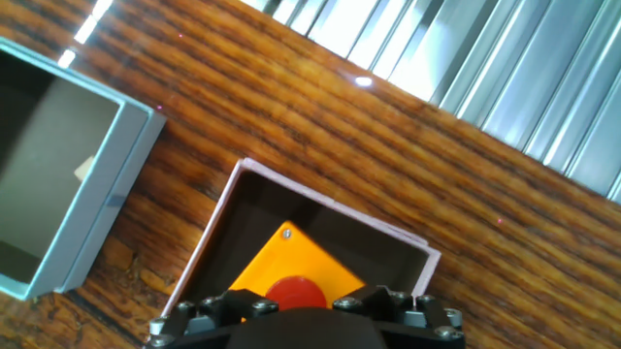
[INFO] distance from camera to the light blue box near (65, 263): 31.6 centimeters
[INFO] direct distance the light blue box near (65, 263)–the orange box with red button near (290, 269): 16.5 centimeters
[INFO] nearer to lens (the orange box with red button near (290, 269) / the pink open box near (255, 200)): the orange box with red button
